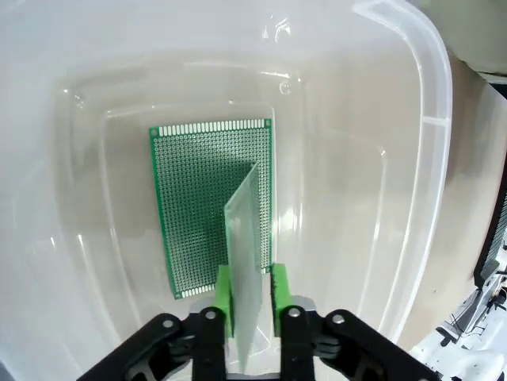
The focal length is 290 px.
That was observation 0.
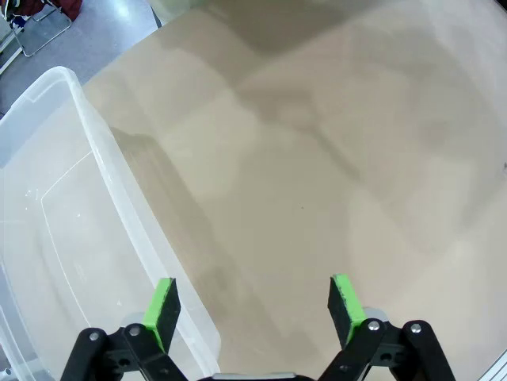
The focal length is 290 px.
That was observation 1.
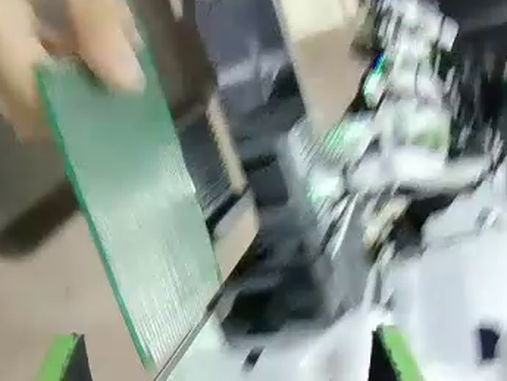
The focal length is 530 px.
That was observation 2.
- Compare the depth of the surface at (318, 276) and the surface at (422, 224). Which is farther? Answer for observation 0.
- The surface at (318, 276).
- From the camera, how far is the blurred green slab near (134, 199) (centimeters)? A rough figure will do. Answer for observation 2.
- 23 centimetres.
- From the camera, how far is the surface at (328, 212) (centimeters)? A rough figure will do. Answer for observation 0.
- 24 centimetres.
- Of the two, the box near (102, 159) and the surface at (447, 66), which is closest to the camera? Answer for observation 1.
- The box near (102, 159).
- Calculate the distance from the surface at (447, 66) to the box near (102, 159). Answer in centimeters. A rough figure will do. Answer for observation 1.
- 38 centimetres.
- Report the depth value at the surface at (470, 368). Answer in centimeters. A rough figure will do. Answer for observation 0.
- 59 centimetres.
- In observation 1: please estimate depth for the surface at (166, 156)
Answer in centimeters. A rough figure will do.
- 29 centimetres.
